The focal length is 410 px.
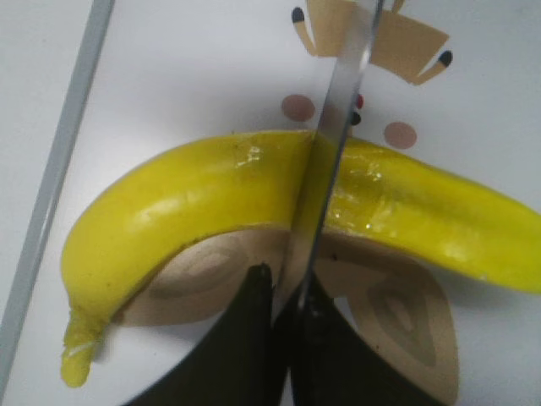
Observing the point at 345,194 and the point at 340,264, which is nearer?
the point at 345,194

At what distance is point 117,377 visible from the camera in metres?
0.148

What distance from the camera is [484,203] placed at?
13.0 cm

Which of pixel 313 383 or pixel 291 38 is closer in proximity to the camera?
pixel 313 383

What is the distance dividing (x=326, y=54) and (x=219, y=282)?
91 millimetres

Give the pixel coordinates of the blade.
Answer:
[338,101]

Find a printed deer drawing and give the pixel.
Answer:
(379, 42)

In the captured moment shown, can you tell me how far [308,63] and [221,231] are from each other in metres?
0.071

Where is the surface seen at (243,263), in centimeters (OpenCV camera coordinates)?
(-1.0, 2.6, 14.9)

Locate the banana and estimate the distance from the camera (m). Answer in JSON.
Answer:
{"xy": [195, 203], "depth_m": 0.116}

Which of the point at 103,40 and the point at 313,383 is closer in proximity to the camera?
the point at 313,383

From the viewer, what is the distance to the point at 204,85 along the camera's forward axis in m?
0.148

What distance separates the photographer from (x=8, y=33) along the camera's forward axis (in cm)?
14.5

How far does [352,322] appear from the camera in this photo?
154 mm

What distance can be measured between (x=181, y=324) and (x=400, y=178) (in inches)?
3.57

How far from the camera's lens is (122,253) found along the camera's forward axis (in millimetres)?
118

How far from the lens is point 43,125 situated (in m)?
0.146

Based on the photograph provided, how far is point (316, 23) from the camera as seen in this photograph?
0.492 ft

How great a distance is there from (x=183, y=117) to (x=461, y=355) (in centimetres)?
13.6

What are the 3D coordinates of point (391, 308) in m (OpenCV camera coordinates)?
(0.044, 0.044, 0.155)
